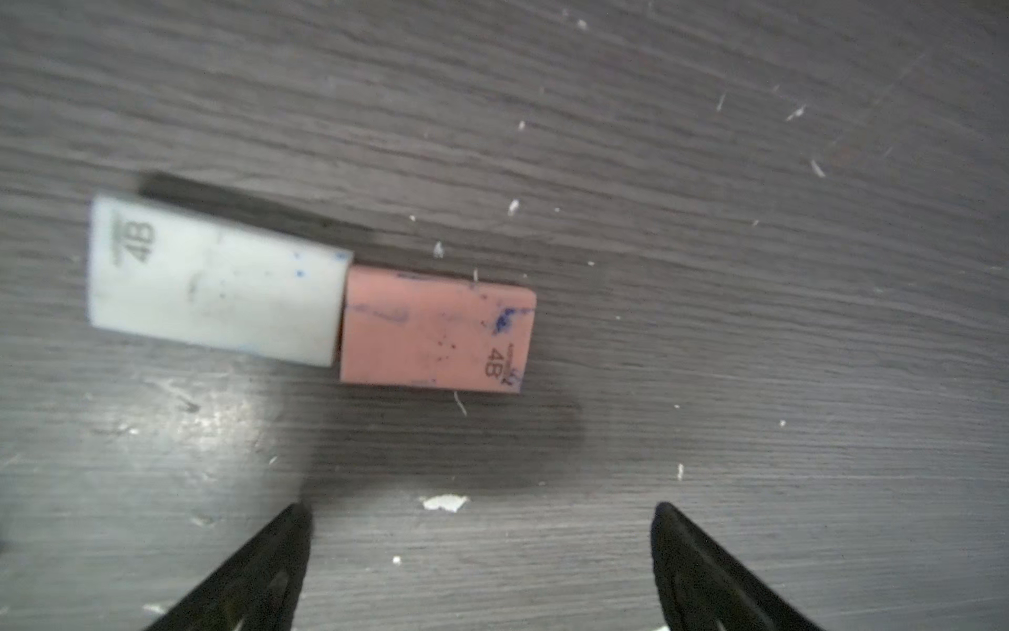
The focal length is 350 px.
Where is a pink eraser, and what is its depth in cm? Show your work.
Position in the image: (437, 332)
Edges: (341, 322), (528, 347)
Size in pixels = sqrt((528 - 341)^2 + (347 - 322)^2) = 189 px
Physical size ≈ 4.4 cm
Distance from the camera = focal length * physical size / size in pixels = 350 * 4.4 / 189 = 8.1 cm
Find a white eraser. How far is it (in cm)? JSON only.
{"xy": [219, 280], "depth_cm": 7.3}
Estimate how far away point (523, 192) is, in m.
0.09
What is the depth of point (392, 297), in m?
0.08
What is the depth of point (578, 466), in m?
0.11
